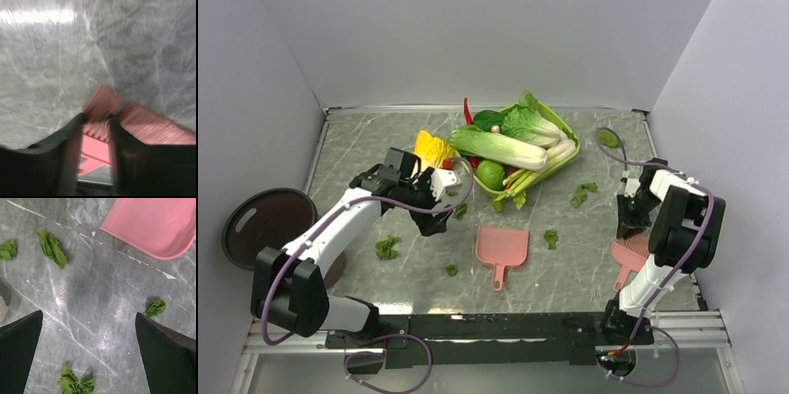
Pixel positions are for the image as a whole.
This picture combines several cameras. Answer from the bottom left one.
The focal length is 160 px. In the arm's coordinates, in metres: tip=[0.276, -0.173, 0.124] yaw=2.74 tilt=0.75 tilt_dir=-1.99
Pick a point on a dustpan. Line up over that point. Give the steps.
Dustpan: pixel (161, 222)
Where the gripper would land: (91, 298)
Offset right in the picture ≈ 0.107 m
Offset up in the picture ≈ 0.121 m
Picture right, in the arm's axes = (cos(yaw), sin(yaw)) = (cos(2.74), sin(2.74)) = (-0.920, 0.391)
Picture up, in the arm's axes = (-sin(yaw), cos(yaw)) = (-0.391, -0.920)
Move = offset right × picture right + offset up × picture up = 0.107 × (-0.920, 0.391) + 0.121 × (-0.391, -0.920) = (-0.146, -0.069) m
Target = tip + move = (0.276, -0.173) + (-0.146, -0.069) = (0.130, -0.242) m
Distance to move = √((-0.146)² + (-0.069)²) = 0.161 m
Lined up to begin with (within 0.02 m)? 0.161 ≥ 0.02, so no
